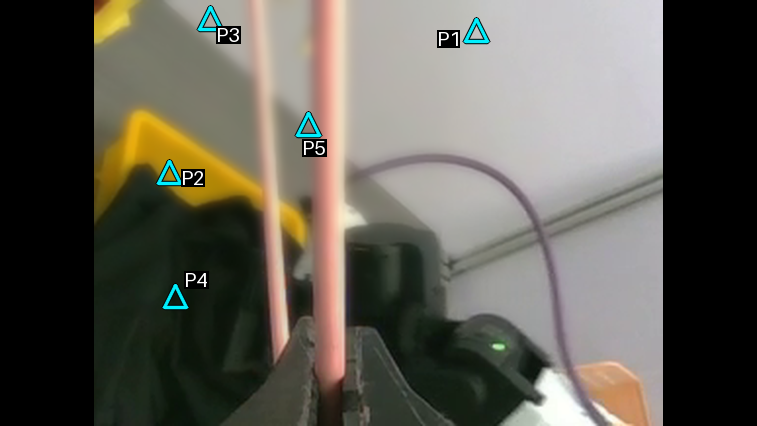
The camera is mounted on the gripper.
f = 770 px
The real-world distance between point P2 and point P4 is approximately 0.229 m.
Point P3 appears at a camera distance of 0.980 m.
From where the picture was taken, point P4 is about 0.604 m away.
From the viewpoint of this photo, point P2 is 0.798 m away.
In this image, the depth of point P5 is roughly 1.107 m.
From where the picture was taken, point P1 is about 0.995 m away.
